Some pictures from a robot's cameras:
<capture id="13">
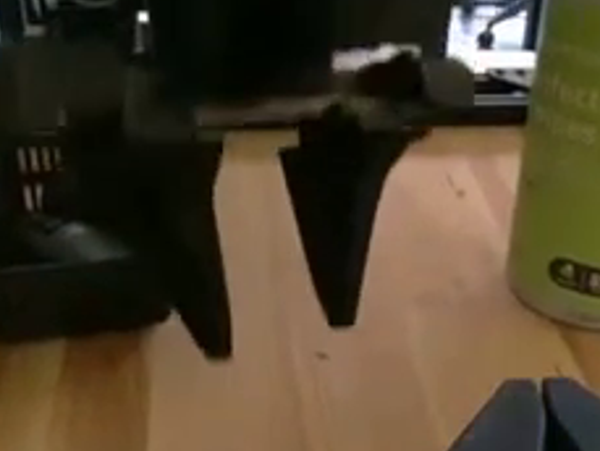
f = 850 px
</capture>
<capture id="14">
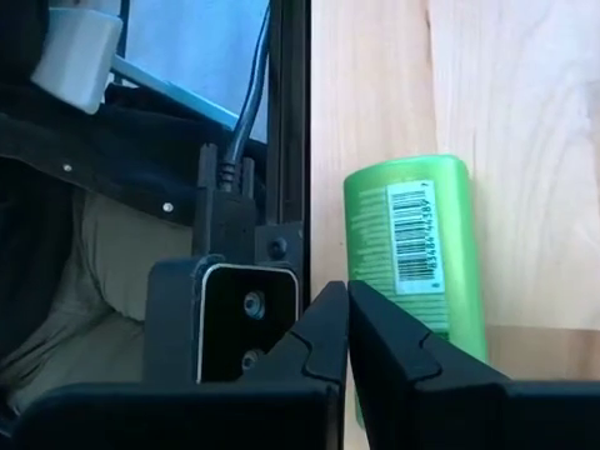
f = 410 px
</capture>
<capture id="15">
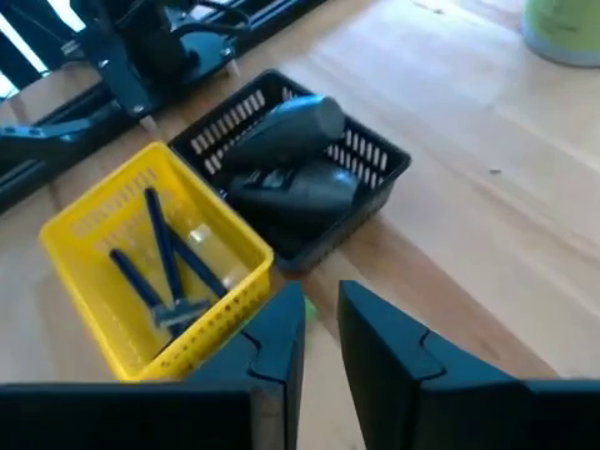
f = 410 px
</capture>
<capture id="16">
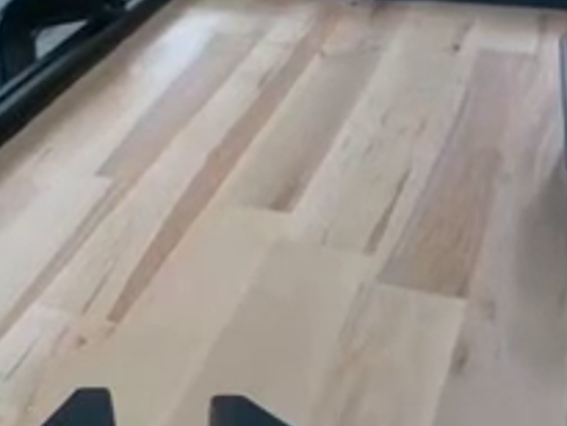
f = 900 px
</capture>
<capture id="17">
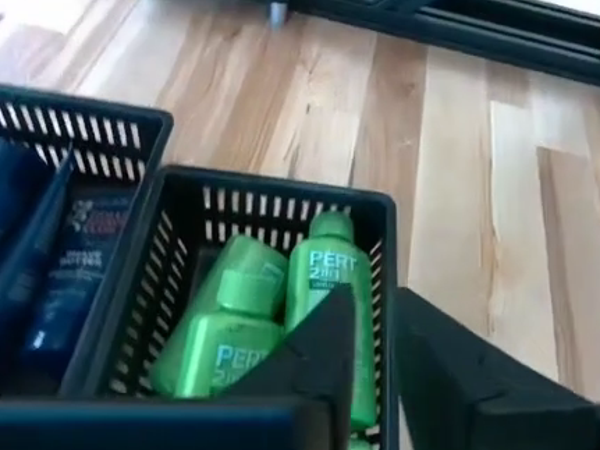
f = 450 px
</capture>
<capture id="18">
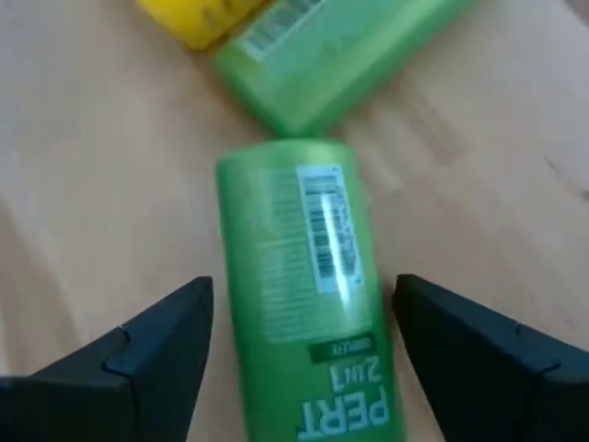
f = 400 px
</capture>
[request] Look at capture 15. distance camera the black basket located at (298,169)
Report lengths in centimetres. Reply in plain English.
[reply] Measured from the camera, the black basket located at (298,169) is 29.4 centimetres away.
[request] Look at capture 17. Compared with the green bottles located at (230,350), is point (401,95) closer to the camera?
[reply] No
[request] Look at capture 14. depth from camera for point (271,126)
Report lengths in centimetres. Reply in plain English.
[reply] Looking through the camera, point (271,126) is about 17.4 centimetres away.
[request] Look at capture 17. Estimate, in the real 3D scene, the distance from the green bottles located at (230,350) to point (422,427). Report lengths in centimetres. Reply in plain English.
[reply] The distance of the green bottles located at (230,350) from point (422,427) is about 10.9 centimetres.
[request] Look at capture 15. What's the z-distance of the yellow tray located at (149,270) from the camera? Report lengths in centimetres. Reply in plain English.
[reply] From the look of it, the yellow tray located at (149,270) is 31.9 centimetres from the camera.
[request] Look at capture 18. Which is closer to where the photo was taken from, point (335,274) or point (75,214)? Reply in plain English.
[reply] For point (335,274) versus point (75,214), closer to the camera is point (335,274).
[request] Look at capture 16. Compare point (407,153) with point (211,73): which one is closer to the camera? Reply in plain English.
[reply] Between point (407,153) and point (211,73), the lens is nearest to point (407,153).
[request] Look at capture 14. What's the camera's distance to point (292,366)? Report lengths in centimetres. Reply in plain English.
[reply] The picture puts point (292,366) at a depth of 6.1 centimetres.
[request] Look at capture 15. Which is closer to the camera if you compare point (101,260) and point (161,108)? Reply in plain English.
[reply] Of point (101,260) and point (161,108), the shallower in depth is point (101,260).
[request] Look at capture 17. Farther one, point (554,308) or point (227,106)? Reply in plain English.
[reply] Comparing how far point (554,308) and point (227,106) are from the camera, the farther is point (227,106).
